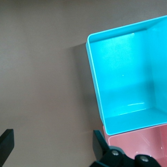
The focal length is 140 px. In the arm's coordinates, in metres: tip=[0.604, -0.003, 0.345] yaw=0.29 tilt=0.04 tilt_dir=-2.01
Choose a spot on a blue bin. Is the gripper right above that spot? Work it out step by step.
Blue bin: pixel (125, 69)
Going straight down, the gripper lands at: (61, 86)
Gap right in the picture ≈ 0.236 m
Gap up in the picture ≈ 0.063 m
Picture right, in the arm's axes = (cos(yaw), sin(yaw)) = (cos(0.29), sin(0.29)) = (0.958, 0.286)
Picture up, in the arm's axes = (-sin(yaw), cos(yaw)) = (-0.286, 0.958)
Move = gap right * picture right + gap up * picture up = 0.236 * (0.958, 0.286) + 0.063 * (-0.286, 0.958) = (0.208, 0.128) m
New position = tip + move = (0.604, -0.003) + (0.208, 0.128) = (0.812, 0.125) m
Distance to move = sqrt(0.208^2 + 0.128^2) = 0.244 m
Lined up (within 0.02 m)? 0.244 >= 0.02, so no
